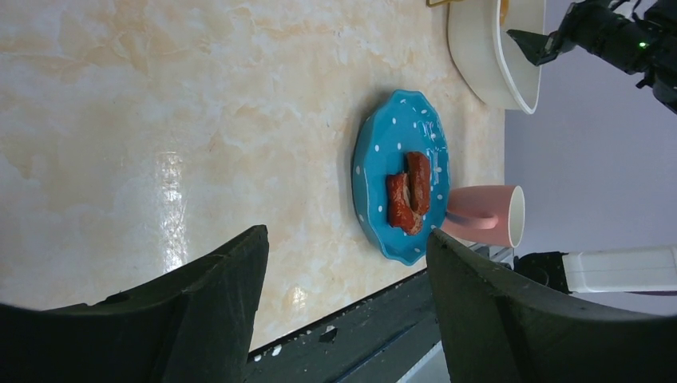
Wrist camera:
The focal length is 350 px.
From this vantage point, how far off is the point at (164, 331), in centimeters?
6.6 cm
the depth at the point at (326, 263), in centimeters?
32.0 cm
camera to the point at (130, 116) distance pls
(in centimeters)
19.1 cm
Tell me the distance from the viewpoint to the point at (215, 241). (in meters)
0.233 m
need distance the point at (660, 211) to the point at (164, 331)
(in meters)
0.875 m
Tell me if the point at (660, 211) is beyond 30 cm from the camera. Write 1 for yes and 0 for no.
1
